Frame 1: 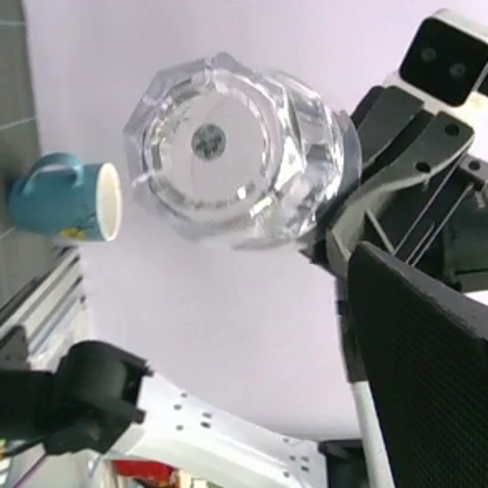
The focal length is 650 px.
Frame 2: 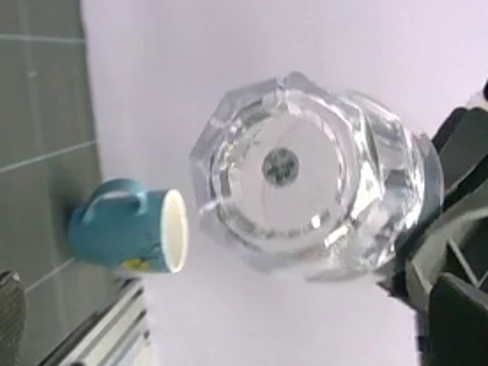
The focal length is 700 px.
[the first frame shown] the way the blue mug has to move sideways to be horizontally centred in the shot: right.
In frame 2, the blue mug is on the left.
